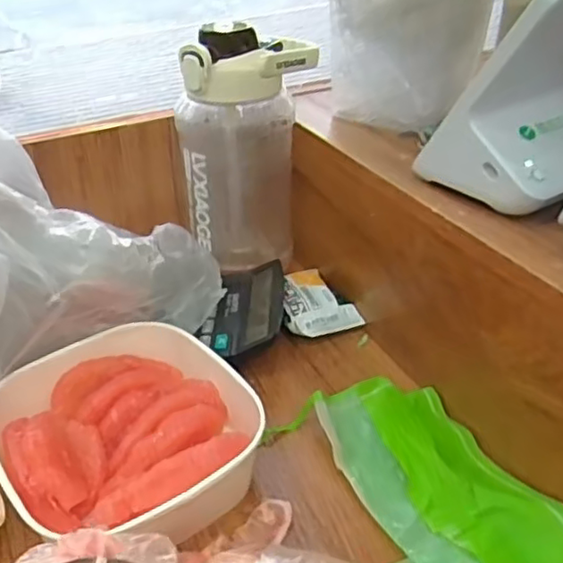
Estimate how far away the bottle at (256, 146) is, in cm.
58.0
